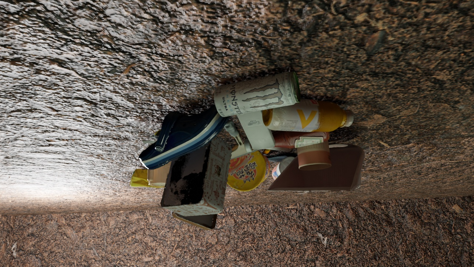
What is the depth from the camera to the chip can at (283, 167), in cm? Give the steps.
Edges: (293, 156), (273, 178)
Real span across the view ~ 10.2 cm
Span in pixels = sqrt((293 - 273)**2 + (178 - 156)**2) = 30 px
Focal length ~ 340 px
Depth = focal length * real span / span in pixels = 340 * 10.2 / 30 = 115.6 cm
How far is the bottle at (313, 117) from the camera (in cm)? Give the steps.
Edges: (262, 115), (353, 115)
Real span across the view ~ 18.8 cm
Span in pixels = 353 - 262 = 91 px
Depth = focal length * real span / span in pixels = 340 * 18.8 / 91 = 70.2 cm
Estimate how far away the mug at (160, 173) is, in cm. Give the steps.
Edges: (163, 165), (163, 187)
Real span across the view ~ 6.6 cm
Span in pixels = 187 - 165 = 22 px
Depth = focal length * real span / span in pixels = 340 * 6.6 / 22 = 102.0 cm
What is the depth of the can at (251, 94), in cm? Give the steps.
Edges: (214, 103), (299, 86)
Real span across the view ~ 15.3 cm
Span in pixels = sqrt((299 - 214)**2 + (103 - 86)**2) = 87 px
Depth = focal length * real span / span in pixels = 340 * 15.3 / 87 = 59.8 cm
